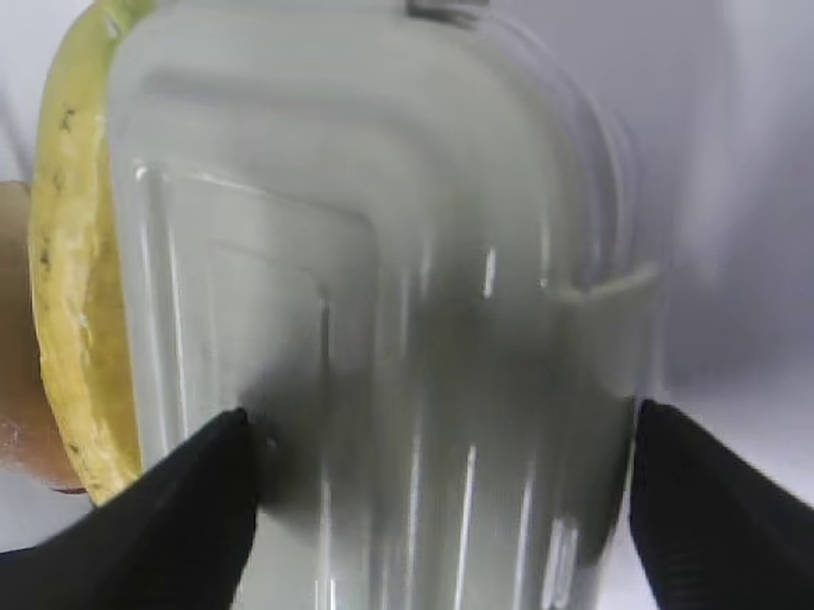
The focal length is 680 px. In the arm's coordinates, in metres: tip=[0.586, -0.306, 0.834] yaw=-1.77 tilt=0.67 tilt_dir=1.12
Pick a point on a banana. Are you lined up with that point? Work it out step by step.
Banana: pixel (67, 306)
Where the gripper would land if lowered vertically: (442, 453)
Gap right in the image ≈ -0.152 m
Gap up in the image ≈ 0.000 m
Image right, in the arm's axes = (cos(yaw), sin(yaw)) = (cos(-1.77), sin(-1.77)) = (-0.198, -0.980)
Image up, in the arm's axes = (-sin(yaw), cos(yaw)) = (0.980, -0.198)
Move = gap right × image right + gap up × image up = -0.152 × (-0.198, -0.980) + 0.000 × (0.980, -0.198) = (0.030, 0.149) m
Target = tip + move = (0.586, -0.306) + (0.030, 0.149) = (0.616, -0.157) m
Length of the move = √(0.030² + 0.149²) = 0.152 m
Lined up (within 0.02 m)? 0.152 ≥ 0.02, so no
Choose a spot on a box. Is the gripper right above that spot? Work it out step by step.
Box: pixel (418, 279)
Where the gripper would land if lowered vertically: (442, 453)
Gap right in the image ≈ 0.009 m (measured parallel to the ground, though from here the point appears left of the landing spot)
Gap up in the image ≈ 0.036 m
Image right, in the arm's axes = (cos(yaw), sin(yaw)) = (cos(-1.77), sin(-1.77)) = (-0.198, -0.980)
Image up, in the arm's axes = (-sin(yaw), cos(yaw)) = (0.980, -0.198)
Move = gap right × image right + gap up × image up = 0.009 × (-0.198, -0.980) + 0.036 × (0.980, -0.198) = (0.033, -0.016) m
Target = tip + move = (0.586, -0.306) + (0.033, -0.016) = (0.619, -0.322) m
Length of the move = √(0.033² + (-0.016)²) = 0.037 m
Lined up (within 0.02 m)? 0.037 ≥ 0.02, so no
